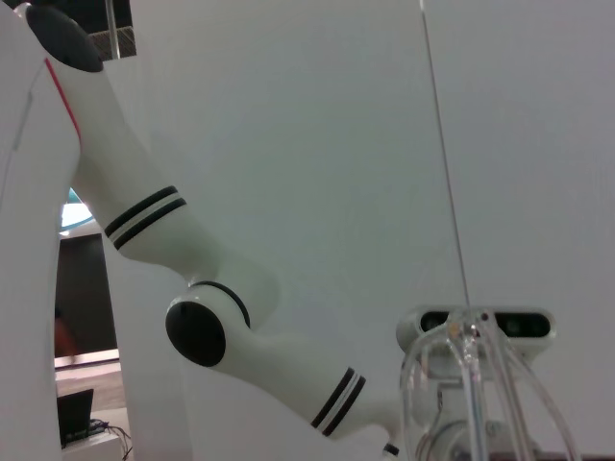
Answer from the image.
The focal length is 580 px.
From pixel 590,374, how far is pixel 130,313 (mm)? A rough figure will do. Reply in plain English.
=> Somewhere around 651 mm.
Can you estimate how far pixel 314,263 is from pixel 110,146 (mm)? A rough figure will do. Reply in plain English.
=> Somewhere around 395 mm.
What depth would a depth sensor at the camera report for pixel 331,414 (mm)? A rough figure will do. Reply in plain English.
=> Roughly 462 mm from the viewpoint.
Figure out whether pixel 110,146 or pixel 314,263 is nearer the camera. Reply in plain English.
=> Going with pixel 110,146.
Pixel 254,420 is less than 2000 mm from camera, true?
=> Yes
